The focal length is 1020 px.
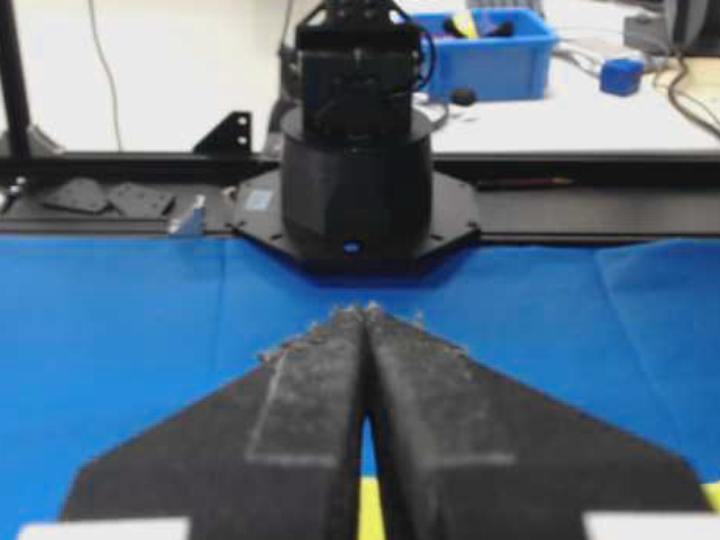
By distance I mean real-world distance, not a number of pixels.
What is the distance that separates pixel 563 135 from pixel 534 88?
4.70 inches

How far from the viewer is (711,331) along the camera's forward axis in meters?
0.683

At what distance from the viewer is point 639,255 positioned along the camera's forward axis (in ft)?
2.509

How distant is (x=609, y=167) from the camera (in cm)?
87.3

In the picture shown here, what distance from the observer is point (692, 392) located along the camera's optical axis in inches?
24.68

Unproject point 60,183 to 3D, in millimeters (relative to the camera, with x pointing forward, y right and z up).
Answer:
(847, -251, 73)

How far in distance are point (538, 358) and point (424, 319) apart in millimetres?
80

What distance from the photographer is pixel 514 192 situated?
854 millimetres

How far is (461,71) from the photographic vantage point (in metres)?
1.107

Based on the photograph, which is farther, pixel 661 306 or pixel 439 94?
pixel 439 94

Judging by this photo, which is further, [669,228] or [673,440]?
[669,228]

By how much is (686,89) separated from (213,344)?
71.6 cm

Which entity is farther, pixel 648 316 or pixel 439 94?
pixel 439 94

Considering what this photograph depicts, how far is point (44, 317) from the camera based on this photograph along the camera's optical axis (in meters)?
0.671

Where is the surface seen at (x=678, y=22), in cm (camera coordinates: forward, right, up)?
(125.1, 38.7, 30.1)

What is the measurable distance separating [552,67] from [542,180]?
0.367 m

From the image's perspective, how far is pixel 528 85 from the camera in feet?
3.673
